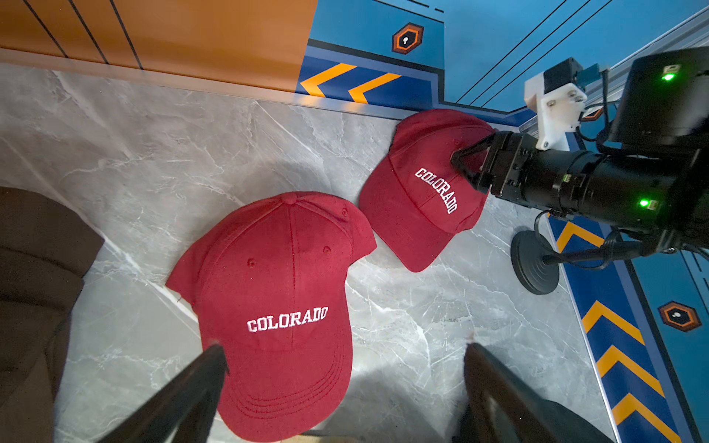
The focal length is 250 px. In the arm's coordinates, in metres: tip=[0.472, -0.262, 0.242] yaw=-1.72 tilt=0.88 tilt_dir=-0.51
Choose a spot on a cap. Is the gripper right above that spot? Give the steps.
Cap: pixel (259, 277)
Where the gripper would land: (281, 330)
Gap right in the image ≈ -0.026 m
Gap up in the image ≈ 0.042 m
Image right, in the arm's axes = (cos(yaw), sin(yaw)) = (cos(-1.72), sin(-1.72)) = (-0.149, -0.989)
Image up, in the arm's axes = (-sin(yaw), cos(yaw)) = (0.989, -0.149)
Move = gap right · image right + gap up · image up = -0.026 · (-0.149, -0.989) + 0.042 · (0.989, -0.149) = (0.045, 0.019) m
Target = tip + move = (0.472, -0.262) + (0.045, 0.019) = (0.517, -0.243) m
Length of the move = √(0.045² + 0.019²) = 0.049 m
Lined up (within 0.02 m)? 0.049 ≥ 0.02, so no
